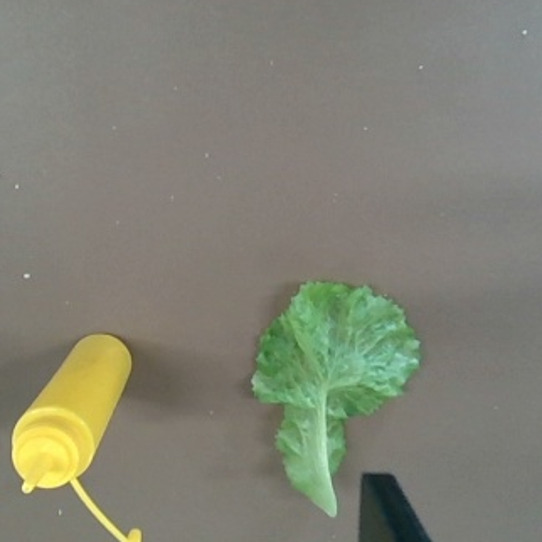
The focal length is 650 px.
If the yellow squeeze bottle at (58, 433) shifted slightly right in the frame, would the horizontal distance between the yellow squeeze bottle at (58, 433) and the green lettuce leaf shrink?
yes
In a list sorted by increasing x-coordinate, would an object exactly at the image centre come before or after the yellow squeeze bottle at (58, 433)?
after
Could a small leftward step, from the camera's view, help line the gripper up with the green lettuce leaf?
no
